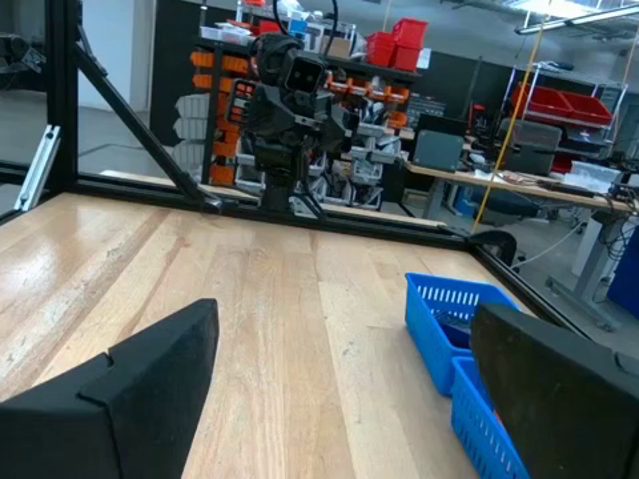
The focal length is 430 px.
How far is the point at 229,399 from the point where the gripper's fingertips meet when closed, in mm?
259

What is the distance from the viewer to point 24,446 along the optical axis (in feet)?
0.138

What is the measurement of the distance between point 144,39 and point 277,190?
4.536 m

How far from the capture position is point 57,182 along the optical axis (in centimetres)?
69.0

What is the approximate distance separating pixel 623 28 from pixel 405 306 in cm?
571.3

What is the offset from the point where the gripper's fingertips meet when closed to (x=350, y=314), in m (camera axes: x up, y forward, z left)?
(-0.068, 0.392, -0.030)

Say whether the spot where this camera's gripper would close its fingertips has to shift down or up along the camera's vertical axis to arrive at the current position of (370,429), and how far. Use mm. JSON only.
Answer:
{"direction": "down", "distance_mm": 128}

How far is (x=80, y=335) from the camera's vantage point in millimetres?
369

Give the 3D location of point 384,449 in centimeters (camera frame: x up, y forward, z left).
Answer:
(-15.5, 31.9, -4.8)

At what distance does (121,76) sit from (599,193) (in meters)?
4.441

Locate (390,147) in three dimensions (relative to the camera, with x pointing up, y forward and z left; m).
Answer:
(0.491, 2.309, -0.375)

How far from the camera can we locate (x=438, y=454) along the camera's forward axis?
32.4 cm

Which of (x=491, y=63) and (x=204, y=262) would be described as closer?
(x=204, y=262)

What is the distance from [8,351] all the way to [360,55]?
2220mm

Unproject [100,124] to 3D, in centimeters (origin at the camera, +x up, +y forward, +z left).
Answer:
(108.0, 393.5, 205.4)

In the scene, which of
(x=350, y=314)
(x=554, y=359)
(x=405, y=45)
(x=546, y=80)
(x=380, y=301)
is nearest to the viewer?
(x=554, y=359)

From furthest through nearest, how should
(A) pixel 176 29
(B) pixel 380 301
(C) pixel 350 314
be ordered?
(A) pixel 176 29, (B) pixel 380 301, (C) pixel 350 314

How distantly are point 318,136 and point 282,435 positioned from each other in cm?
39.2

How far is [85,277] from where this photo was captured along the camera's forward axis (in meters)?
0.463

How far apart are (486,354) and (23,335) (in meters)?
0.392

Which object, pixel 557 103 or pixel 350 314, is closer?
pixel 350 314

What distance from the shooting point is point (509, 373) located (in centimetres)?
8.9

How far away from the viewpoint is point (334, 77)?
2.216 metres

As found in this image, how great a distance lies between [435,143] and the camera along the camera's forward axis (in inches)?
88.44

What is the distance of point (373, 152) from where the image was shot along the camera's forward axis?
2292 millimetres

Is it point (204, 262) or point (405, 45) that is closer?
point (204, 262)

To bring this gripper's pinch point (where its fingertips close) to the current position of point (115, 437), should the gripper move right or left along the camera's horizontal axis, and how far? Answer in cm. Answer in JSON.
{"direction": "left", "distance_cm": 3.4}
